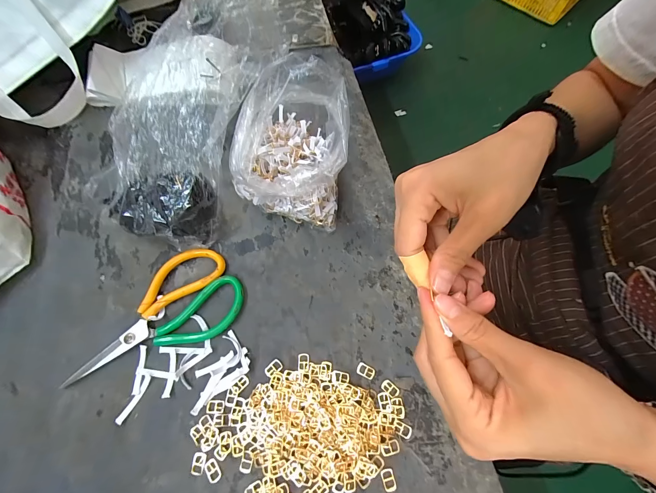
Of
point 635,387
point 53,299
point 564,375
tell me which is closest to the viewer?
point 564,375

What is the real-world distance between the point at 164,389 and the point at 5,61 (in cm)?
43.4

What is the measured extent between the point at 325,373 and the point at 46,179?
17.21 inches

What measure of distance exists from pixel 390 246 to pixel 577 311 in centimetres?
19.1

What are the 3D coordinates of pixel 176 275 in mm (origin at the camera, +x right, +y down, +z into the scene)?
(-180, 35, 339)

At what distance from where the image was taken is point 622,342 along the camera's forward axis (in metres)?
0.243

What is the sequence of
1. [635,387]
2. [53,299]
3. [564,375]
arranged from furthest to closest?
[53,299] > [635,387] > [564,375]

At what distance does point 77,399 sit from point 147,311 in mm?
104

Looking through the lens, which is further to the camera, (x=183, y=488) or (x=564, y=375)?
(x=183, y=488)

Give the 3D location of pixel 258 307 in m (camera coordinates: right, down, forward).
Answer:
(-0.079, 0.069, 0.325)

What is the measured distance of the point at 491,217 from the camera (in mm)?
168

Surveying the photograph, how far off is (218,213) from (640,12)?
42.0cm

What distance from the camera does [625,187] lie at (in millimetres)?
202

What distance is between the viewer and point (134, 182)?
30.9 centimetres

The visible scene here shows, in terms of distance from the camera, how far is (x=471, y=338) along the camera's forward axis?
0.520 feet

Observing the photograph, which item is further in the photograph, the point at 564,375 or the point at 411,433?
the point at 411,433

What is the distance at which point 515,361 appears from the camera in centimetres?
14.4

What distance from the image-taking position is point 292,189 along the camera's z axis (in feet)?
0.976

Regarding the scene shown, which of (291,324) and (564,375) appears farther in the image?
(291,324)

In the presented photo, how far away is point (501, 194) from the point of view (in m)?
0.167

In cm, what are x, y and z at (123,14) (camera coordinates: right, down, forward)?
(-32.2, -36.4, 44.9)

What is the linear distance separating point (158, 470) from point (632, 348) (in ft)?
1.428

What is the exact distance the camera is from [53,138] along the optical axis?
393mm
